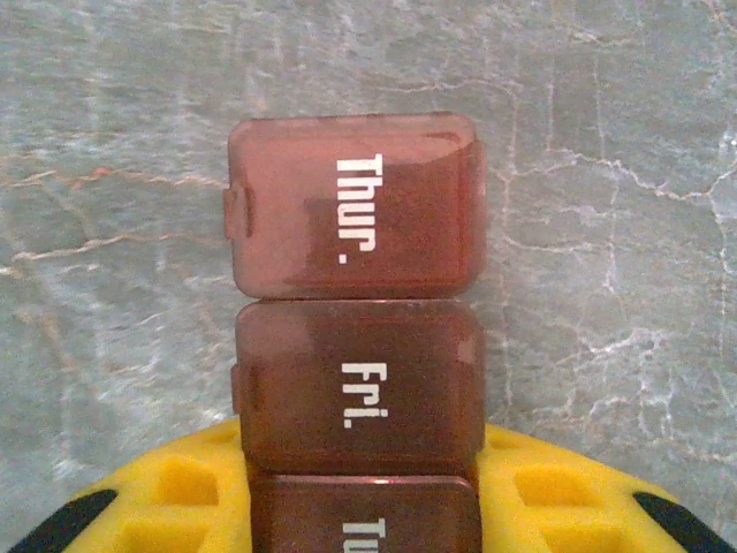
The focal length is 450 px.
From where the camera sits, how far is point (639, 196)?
92mm

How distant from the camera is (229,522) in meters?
0.056

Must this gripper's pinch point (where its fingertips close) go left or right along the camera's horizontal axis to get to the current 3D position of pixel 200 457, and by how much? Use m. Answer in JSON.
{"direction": "left", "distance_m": 0.028}

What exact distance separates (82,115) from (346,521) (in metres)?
0.101

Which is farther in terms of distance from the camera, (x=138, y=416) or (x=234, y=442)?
(x=138, y=416)

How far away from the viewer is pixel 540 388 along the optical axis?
0.097 m

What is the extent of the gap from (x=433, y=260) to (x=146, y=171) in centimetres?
7.1

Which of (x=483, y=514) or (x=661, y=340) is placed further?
(x=661, y=340)

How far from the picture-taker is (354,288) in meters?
0.069

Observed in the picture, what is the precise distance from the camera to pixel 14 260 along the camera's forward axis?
10.4 centimetres

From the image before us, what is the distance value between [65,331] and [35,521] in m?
0.048

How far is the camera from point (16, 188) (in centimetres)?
10.2

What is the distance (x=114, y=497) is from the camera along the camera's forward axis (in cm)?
6.2

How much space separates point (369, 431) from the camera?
71 millimetres

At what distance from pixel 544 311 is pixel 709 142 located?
0.047m

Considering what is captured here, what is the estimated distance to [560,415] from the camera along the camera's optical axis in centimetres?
9.7

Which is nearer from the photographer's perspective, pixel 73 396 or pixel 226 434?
pixel 226 434

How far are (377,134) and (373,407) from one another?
42mm

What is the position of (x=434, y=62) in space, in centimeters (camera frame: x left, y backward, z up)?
(-1.3, -9.3, 4.4)

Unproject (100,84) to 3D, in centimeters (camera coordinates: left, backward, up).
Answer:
(6.1, -9.9, 4.2)

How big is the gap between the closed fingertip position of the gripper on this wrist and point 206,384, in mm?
41

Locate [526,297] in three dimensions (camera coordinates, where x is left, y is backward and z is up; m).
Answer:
(-0.033, -0.095, -0.005)

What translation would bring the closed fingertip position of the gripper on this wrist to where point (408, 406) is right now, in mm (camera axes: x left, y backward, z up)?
(-5, 23, 14)

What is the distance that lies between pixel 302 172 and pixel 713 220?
0.275 feet
